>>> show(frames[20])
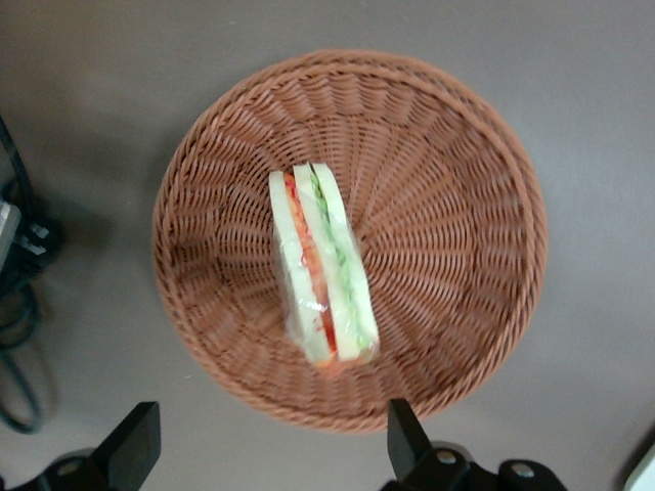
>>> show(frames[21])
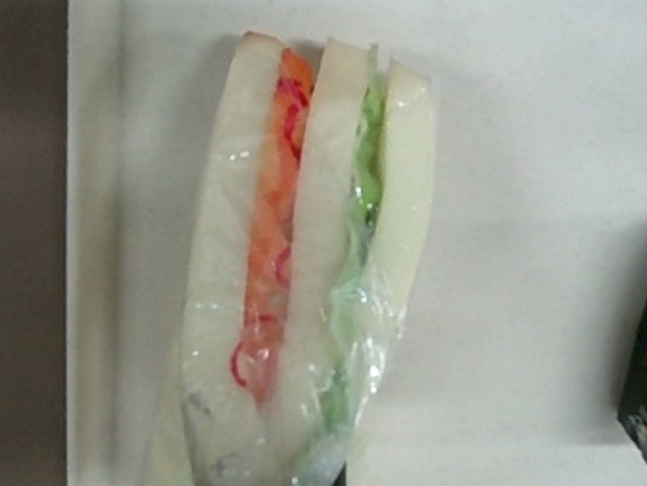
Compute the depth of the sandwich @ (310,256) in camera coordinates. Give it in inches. 6.4
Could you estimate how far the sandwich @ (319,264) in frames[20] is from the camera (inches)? 10.3
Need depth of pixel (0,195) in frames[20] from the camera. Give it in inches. 13.2
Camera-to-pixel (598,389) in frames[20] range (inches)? 14.7
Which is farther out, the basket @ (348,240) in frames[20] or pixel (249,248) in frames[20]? pixel (249,248) in frames[20]
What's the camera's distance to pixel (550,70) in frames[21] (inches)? 8.1
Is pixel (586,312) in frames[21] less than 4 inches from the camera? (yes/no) no
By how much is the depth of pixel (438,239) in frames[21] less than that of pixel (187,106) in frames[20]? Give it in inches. 4.2
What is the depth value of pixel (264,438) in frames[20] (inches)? 15.8
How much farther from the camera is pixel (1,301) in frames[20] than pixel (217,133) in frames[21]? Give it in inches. 7.6
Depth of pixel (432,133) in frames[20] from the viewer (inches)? 12.0
